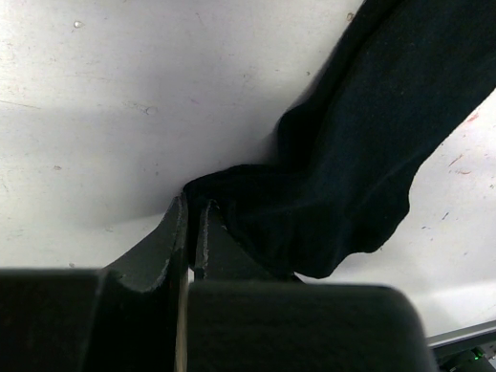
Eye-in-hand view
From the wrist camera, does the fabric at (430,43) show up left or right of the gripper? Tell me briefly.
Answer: The lateral correction needed for the fabric at (430,43) is to the right.
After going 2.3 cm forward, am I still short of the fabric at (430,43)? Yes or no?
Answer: yes
